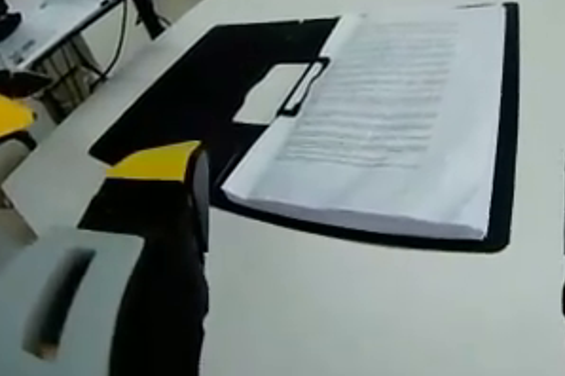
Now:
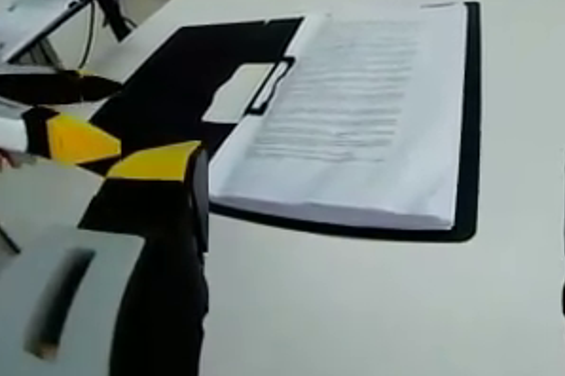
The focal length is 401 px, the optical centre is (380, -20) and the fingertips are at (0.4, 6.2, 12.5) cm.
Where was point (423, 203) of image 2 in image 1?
[457, 212]
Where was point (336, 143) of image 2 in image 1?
[370, 147]
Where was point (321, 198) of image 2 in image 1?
[352, 204]
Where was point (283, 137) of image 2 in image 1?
[315, 141]
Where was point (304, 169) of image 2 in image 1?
[336, 174]
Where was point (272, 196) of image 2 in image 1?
[302, 201]
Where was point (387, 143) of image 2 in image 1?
[422, 149]
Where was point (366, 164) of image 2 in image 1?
[400, 170]
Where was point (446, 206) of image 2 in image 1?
[479, 215]
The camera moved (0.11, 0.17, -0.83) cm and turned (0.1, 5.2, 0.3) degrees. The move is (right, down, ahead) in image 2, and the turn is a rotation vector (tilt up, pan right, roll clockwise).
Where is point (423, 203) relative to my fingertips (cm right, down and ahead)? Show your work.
Same point in image 1: (457, 212)
Lens distortion: too large to triangulate
Estimated depth ≈ 24.3 cm
Right of the camera ≈ 3.0 cm
Down from the camera ≈ 15.2 cm
Offset = (right, down, depth) - fingertips = (3.0, 15.2, 24.3) - (0.4, 6.2, 12.5) = (2.6, 9.0, 11.8) cm
Would closing now pinch that exact spot? no
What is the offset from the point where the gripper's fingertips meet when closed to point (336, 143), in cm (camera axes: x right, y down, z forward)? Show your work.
Same point in image 1: (370, 147)
Lens distortion: small
With the camera's turn undone = (370, 147) rotated by (-0.1, -5.2, -0.3) degrees = (334, 149)
Parallax in y = 149 - 143 = 6 px, too small to triangulate
Estimated depth ≈ 31.5 cm
Right of the camera ≈ -3.7 cm
Down from the camera ≈ 13.6 cm
Offset = (right, down, depth) - fingertips = (-3.7, 13.6, 31.5) - (0.4, 6.2, 12.5) = (-4.1, 7.4, 19.0) cm
Would closing now pinch that exact spot? no
